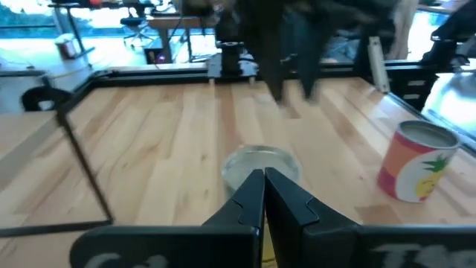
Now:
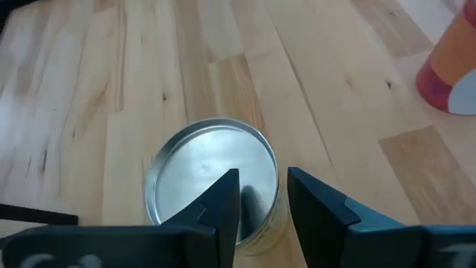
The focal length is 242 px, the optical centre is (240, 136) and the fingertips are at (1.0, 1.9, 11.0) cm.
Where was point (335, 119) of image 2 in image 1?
[325, 191]
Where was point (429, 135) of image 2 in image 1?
[387, 210]
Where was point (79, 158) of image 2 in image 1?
[126, 181]
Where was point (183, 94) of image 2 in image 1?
[217, 158]
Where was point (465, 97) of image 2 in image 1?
[405, 186]
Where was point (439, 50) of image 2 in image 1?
[387, 157]
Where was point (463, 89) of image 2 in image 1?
[403, 181]
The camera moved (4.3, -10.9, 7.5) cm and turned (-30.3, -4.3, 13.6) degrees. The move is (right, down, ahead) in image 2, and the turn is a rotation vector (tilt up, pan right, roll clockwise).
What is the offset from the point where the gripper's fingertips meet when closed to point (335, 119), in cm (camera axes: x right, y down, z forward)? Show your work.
Match in image 1: (325, 191)
Lens distortion: small
Without the rotation = (325, 191) rotated by (30.3, 4.3, -13.6) degrees = (346, 34)
Disparity in y = 34 − 119 = -85 px
Pixels from centre = 34 − 136 = -102 px
Depth = (focal length × move down − pixels from centre × move ahead) ÷ disparity = (242 × (-10.9) − (-102) × 7.5) ÷ (-85) = (-2637.8 − (-765)) ÷ (-85) = -1872.8 ÷ (-85) = 22.0 cm
Right of the camera = (x − centre x) × depth ÷ focal length = (335 − 240) × 22.0 ÷ 242 = 8.6 cm
Down from the camera = (y − centre y) × depth ÷ focal length = (119 − 136) × 22.0 ÷ 242 = -1.5 cm
From the fingertips = (right, down, depth) − fingertips = (8.6, -1.5, 22.0) − (1.0, 1.9, 11.0) = (7.6, -3.4, 11.0) cm
Between the fingers? no
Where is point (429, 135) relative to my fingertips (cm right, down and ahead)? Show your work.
Match in image 1: (387, 210)
Lens distortion: small
Without the rotation = (387, 210) rotated by (30.3, 4.3, -13.6) degrees = (415, 38)
Disparity in y = 38 − 135 = -97 px
Pixels from centre = 38 − 136 = -98 px
Depth = (focal length × move down − pixels from centre × move ahead) ÷ disparity = (242 × (-10.9) − (-98) × 7.5) ÷ (-97) = (-2637.8 − (-735)) ÷ (-97) = -1902.8 ÷ (-97) = 19.6 cm
Right of the camera ≈ 15.6 cm
Down from the camera ≈ 0.0 cm
From the fingertips = (right, down, depth) − fingertips = (15.6, 0.0, 19.6) − (1.0, 1.9, 11.0) = (14.6, -1.9, 8.6) cm
Between the fingers? no
